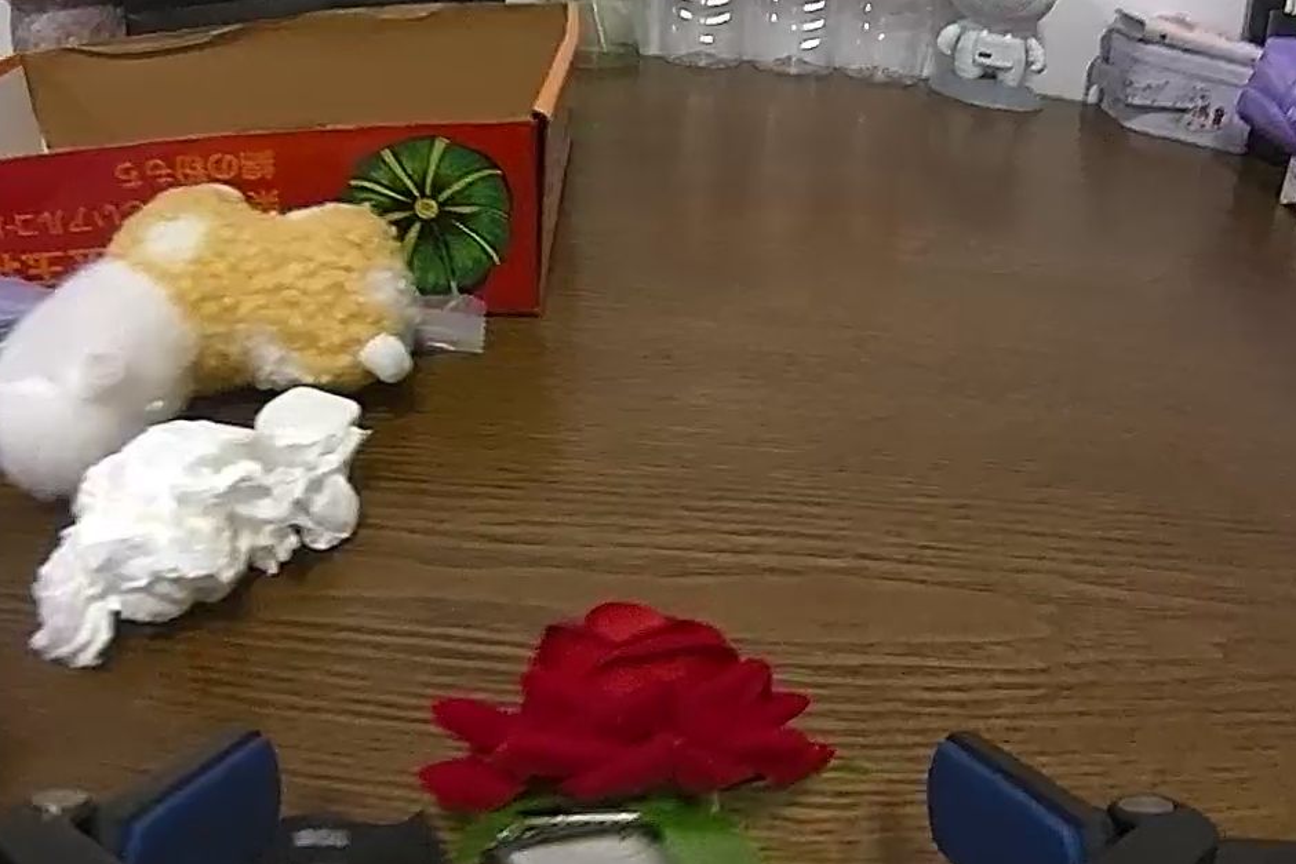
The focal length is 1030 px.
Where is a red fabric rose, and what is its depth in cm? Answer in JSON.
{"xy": [641, 700], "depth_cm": 14.8}
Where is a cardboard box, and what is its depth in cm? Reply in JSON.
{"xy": [480, 86], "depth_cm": 51.2}
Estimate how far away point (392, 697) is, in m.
0.21
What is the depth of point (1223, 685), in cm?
21.3
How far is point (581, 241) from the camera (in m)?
0.41
